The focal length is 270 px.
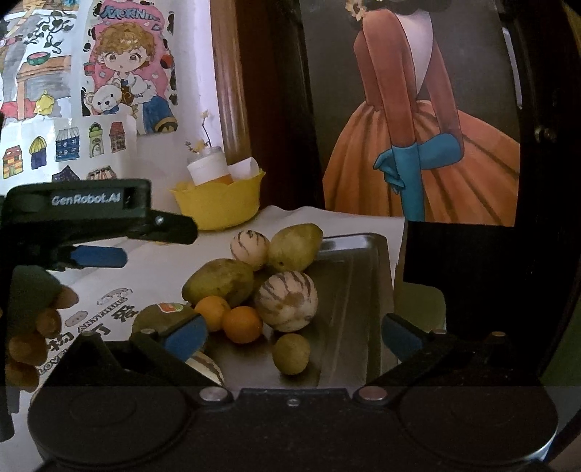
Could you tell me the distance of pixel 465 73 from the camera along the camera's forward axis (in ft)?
1.631

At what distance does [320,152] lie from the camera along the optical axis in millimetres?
770

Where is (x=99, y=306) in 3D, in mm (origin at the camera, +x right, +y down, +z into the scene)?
(-267, 76, 297)

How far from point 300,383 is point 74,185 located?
0.178 metres

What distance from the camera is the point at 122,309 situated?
291 millimetres

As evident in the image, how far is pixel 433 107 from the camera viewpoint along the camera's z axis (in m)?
0.580

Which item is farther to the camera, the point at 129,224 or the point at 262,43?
the point at 262,43

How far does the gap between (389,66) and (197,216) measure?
2.065 ft

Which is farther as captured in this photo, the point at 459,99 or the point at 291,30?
the point at 291,30

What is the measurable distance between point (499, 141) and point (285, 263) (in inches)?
26.88

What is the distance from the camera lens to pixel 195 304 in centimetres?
25.0

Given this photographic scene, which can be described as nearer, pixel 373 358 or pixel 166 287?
pixel 373 358

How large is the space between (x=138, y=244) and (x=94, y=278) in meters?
0.141

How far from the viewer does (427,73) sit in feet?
1.786

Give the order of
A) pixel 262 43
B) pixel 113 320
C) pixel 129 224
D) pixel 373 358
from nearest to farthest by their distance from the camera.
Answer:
pixel 129 224 → pixel 373 358 → pixel 113 320 → pixel 262 43

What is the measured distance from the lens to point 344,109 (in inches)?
26.96

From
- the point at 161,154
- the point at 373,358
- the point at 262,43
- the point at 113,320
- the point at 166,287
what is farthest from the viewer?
the point at 262,43

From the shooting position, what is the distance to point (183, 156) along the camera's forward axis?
59.7 cm

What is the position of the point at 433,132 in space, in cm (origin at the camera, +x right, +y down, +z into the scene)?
(37.5, -31.7, 60.9)

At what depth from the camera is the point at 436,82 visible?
54.6cm

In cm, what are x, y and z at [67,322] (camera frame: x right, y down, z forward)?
(-30.1, 9.6, 25.7)

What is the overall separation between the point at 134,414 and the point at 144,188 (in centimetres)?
9.6

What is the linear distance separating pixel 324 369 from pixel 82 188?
18.4cm
